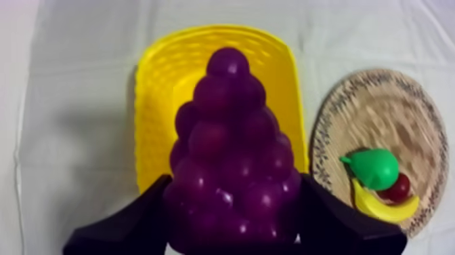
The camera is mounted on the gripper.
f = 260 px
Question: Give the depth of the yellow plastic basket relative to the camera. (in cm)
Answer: 36.4 cm

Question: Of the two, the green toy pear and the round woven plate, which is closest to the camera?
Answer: the green toy pear

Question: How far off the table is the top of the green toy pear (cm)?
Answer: 6.5 cm

